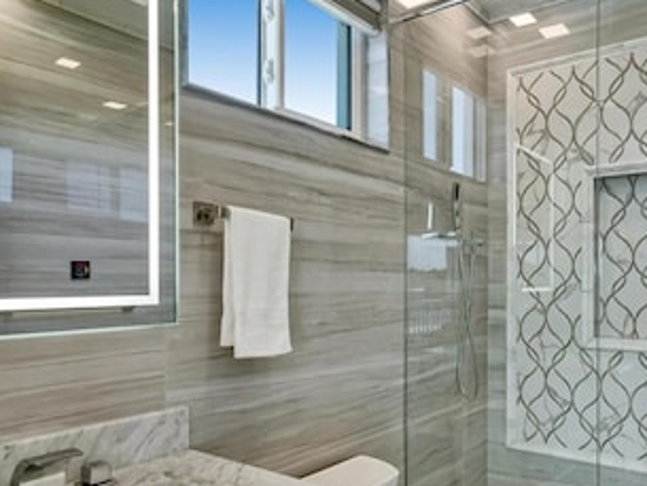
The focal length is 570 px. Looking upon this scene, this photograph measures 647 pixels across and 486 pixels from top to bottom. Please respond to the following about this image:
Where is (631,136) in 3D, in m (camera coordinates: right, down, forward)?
(1.37, -0.47, 2.41)

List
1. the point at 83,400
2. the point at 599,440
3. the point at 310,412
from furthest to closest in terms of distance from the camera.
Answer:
the point at 599,440 > the point at 310,412 > the point at 83,400

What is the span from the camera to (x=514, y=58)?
9.01ft

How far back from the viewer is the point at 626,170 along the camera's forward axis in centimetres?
242

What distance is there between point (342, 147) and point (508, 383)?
147 centimetres

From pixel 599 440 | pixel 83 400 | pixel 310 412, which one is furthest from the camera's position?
pixel 599 440

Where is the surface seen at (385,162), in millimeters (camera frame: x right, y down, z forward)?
(261, -319, 2296)

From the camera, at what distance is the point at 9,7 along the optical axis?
4.26 ft

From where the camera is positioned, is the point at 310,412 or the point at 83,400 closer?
the point at 83,400

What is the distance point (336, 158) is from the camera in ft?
6.78

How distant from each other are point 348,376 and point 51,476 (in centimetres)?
108

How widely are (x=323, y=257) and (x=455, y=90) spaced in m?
1.21

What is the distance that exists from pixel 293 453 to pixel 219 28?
4.40 feet

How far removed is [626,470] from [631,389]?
1.15 ft

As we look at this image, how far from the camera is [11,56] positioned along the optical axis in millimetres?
1285

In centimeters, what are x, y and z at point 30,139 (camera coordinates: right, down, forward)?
(-61, -21, 130)

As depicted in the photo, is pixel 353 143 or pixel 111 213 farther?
pixel 353 143

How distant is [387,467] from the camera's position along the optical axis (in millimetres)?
1895

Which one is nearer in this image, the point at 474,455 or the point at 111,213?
the point at 111,213

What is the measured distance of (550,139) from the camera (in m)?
2.64

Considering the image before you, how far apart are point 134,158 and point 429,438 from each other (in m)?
1.74

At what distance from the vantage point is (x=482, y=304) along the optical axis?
2.73 m

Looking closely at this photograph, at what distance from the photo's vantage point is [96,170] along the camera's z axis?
55.0 inches
